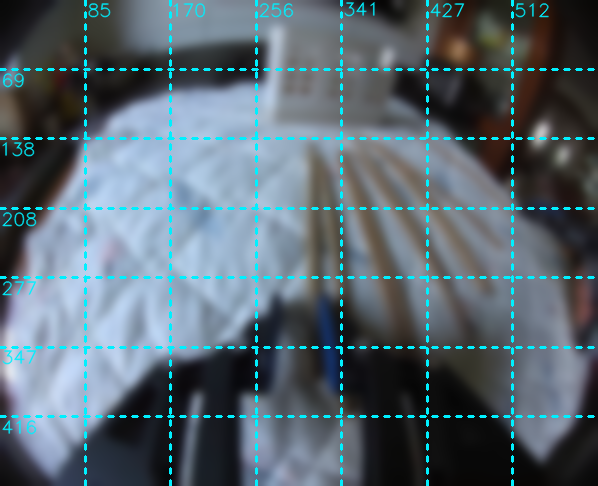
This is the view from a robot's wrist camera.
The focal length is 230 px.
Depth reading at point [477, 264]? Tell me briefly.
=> I'd estimate 16.8 centimetres.
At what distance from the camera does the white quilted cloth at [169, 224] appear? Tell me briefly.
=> Looks like 15.7 centimetres.
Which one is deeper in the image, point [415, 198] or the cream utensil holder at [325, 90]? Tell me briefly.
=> My answer is the cream utensil holder at [325, 90].
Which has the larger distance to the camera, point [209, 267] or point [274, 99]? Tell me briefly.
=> Point [274, 99], by depth.
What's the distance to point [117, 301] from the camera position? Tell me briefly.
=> Depth: 11.2 centimetres.
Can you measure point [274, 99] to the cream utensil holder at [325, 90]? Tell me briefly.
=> I'd say 7.0 centimetres.
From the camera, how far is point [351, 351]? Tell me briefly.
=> That's 7.2 centimetres.
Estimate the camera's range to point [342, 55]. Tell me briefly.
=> About 21.8 centimetres.
